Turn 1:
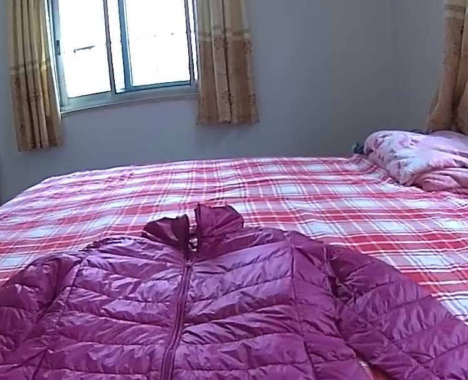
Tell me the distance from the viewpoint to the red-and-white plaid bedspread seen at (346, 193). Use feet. approximately 3.4 feet
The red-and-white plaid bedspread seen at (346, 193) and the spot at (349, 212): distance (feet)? approximately 0.6 feet
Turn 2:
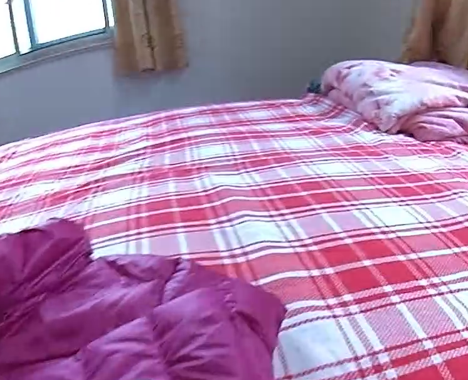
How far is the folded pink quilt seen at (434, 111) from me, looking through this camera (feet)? approximately 2.5 feet
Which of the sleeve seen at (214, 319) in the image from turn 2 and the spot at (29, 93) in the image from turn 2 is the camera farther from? the spot at (29, 93) in the image from turn 2
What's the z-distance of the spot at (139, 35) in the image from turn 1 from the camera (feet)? approximately 7.9 feet
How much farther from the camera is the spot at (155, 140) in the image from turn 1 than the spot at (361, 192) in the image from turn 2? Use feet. 6.5 feet
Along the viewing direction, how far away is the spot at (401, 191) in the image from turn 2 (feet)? approximately 1.6 feet
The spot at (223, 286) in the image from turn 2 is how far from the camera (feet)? approximately 0.8 feet
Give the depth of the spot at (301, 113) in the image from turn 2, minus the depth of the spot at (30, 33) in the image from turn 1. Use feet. -3.8 feet
